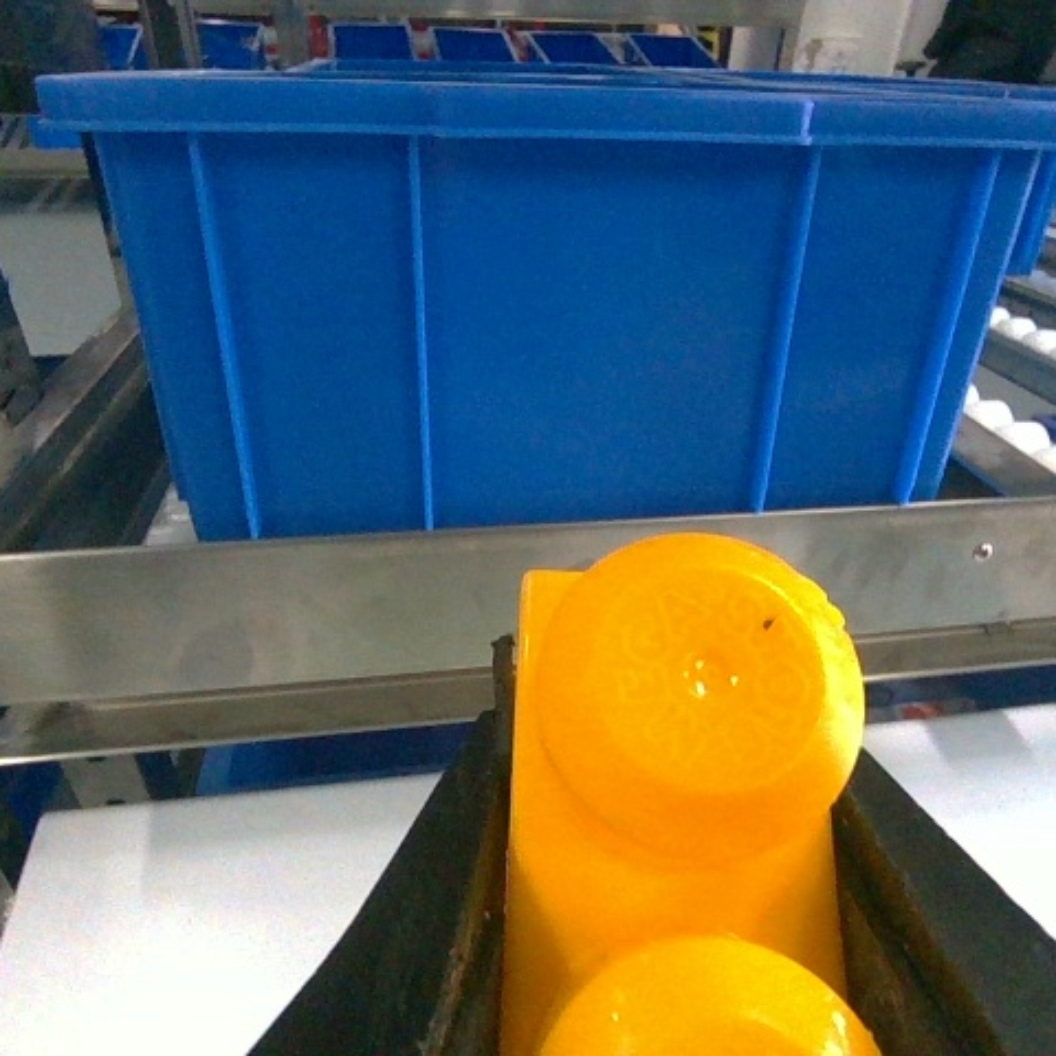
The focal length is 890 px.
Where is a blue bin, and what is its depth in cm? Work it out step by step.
Pixel: (570, 306)
Edges: (140, 307), (1004, 269)
Size in pixels = √((1004 − 140)² + (307 − 269)²) = 865 px
Actual size ≈ 31.7 cm
Depth = focal length × actual size ÷ size in pixels = 890 × 31.7 ÷ 865 = 32.6 cm
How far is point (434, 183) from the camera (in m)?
0.29
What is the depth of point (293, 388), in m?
0.32
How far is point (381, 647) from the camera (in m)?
0.37
